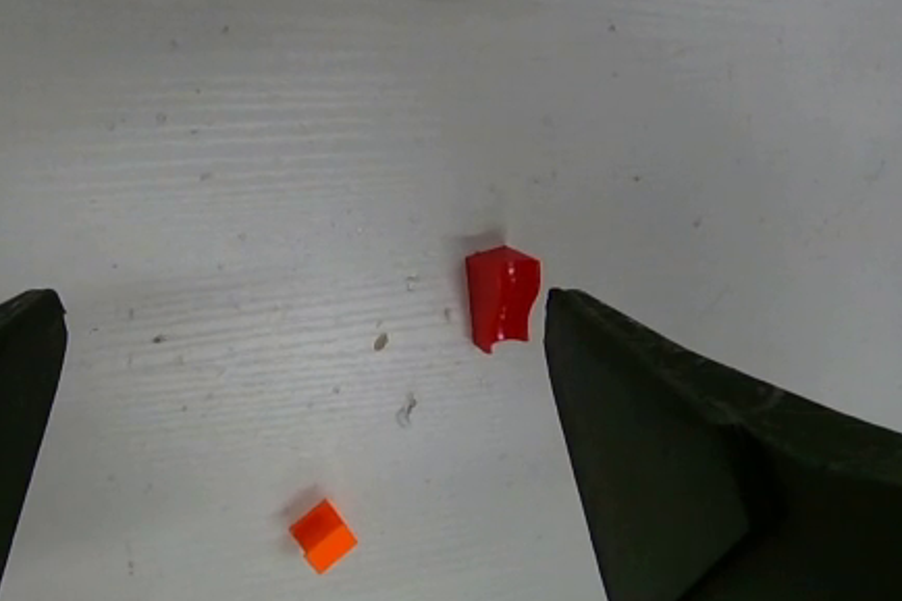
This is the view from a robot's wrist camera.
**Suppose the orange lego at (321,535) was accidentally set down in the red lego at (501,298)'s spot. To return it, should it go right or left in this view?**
Left.

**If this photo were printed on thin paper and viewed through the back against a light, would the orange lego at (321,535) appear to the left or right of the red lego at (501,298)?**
Right.

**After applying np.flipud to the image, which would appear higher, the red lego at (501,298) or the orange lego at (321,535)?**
The orange lego.

